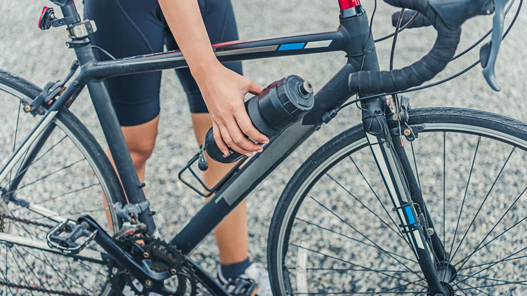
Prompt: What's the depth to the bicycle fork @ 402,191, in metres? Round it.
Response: about 1.3 m

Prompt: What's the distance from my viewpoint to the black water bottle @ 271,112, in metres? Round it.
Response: about 1.2 m

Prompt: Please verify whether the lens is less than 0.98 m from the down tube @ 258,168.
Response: no

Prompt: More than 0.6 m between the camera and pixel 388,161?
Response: yes

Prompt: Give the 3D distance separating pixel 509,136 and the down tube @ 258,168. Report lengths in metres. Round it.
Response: about 0.4 m

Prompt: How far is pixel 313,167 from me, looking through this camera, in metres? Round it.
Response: about 1.4 m

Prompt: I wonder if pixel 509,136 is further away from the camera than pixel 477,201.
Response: no

